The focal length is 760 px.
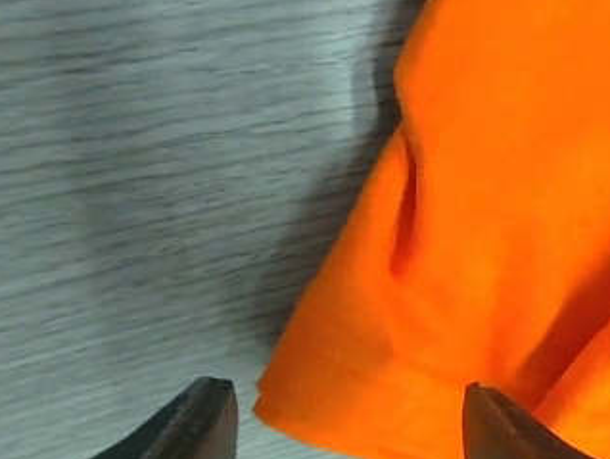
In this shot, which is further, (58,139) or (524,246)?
(524,246)

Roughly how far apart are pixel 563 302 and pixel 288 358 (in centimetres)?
6.8

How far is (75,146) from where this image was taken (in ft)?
0.482

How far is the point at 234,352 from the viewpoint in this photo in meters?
0.170

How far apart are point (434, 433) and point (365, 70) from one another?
87 millimetres

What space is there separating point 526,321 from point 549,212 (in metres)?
0.027

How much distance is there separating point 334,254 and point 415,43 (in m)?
0.046

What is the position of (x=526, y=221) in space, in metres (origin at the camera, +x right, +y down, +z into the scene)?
(0.049, -0.002, 0.166)

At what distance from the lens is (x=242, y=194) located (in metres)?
0.159

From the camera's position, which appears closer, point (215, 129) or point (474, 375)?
point (215, 129)

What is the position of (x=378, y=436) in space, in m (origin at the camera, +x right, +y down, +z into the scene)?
(0.017, 0.049, 0.174)

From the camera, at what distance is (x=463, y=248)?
0.163 m

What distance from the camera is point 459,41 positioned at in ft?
0.494

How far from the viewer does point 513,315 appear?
17.3cm

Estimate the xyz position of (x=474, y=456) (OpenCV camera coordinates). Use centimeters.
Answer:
(3.0, 4.0, 12.7)

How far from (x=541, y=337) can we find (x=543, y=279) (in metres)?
0.016

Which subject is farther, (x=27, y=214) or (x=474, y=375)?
(x=474, y=375)

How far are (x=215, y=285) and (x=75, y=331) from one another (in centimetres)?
3.0

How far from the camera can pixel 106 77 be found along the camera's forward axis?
0.474 feet

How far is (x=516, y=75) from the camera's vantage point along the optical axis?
15.8 cm

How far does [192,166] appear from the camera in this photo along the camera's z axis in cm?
15.4
